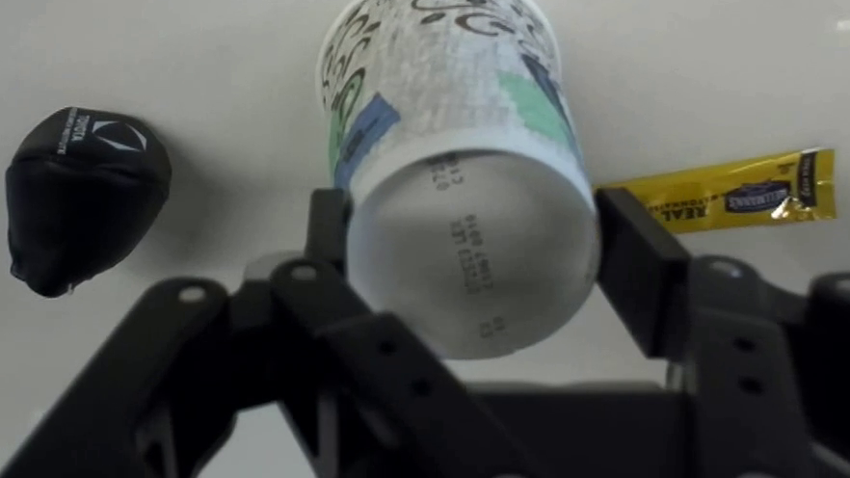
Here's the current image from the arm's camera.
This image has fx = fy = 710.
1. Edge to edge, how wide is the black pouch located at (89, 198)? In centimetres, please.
5.1 cm
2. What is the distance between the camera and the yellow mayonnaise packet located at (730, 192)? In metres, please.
0.271 m
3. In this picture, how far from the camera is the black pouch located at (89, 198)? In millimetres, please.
231 mm
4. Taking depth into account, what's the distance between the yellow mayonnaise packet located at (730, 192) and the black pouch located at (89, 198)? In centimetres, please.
23.5 cm
